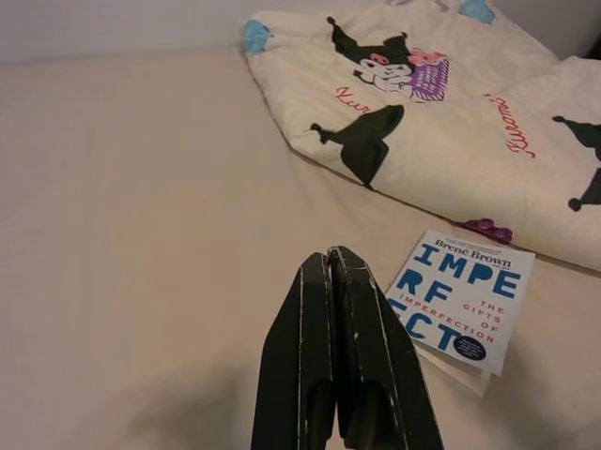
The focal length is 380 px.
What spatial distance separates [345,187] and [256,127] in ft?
0.624

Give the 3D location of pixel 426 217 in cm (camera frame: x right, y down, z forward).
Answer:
(18.3, -1.1, 56.7)

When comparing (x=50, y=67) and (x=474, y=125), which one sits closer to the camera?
(x=474, y=125)

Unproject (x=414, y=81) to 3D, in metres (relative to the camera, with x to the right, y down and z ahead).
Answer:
(0.213, -0.273, 0.731)

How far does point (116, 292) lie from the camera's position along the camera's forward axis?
1.419 feet

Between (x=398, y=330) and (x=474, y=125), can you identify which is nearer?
(x=398, y=330)

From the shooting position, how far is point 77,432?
341 mm

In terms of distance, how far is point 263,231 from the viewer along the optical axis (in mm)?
502

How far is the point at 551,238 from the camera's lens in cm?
52.1

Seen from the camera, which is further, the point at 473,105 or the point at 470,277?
the point at 473,105

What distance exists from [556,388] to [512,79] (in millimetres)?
562

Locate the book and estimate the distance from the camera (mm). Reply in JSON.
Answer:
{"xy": [462, 296], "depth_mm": 464}

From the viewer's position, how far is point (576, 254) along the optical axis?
520 mm

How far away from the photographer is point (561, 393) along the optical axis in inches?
16.80

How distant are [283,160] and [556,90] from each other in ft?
1.637

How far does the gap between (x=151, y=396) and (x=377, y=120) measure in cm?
43.6

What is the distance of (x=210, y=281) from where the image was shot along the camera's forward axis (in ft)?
1.469

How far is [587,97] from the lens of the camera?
2.099ft
